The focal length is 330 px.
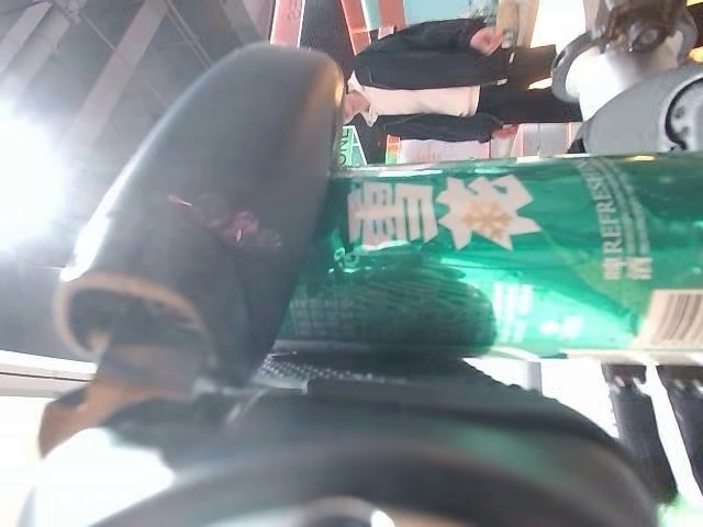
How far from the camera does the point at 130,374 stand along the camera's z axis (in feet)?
0.156

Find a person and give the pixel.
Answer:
(439, 70)
